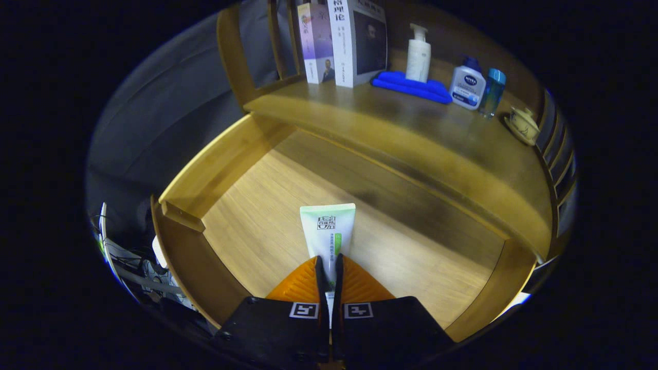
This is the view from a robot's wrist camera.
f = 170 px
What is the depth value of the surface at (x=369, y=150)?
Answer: I'd estimate 134 millimetres.
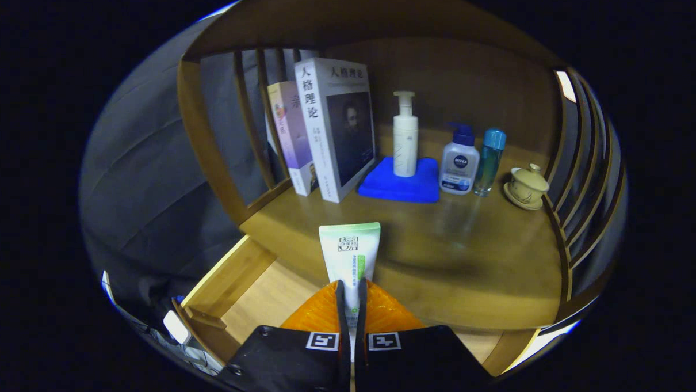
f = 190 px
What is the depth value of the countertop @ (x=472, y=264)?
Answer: I'd estimate 176 millimetres.
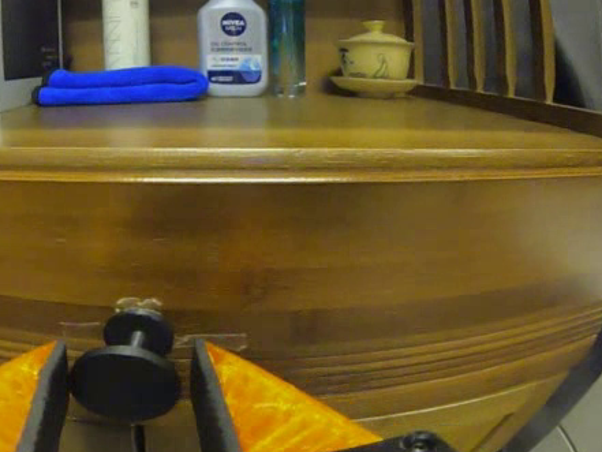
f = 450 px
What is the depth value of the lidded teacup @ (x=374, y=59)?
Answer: I'd estimate 402 millimetres.
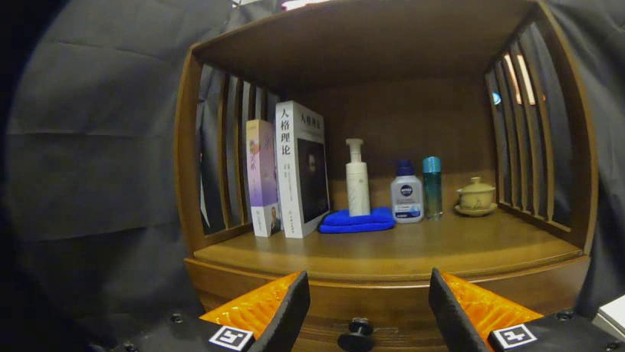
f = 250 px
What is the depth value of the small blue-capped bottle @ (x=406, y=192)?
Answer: I'd estimate 455 millimetres.
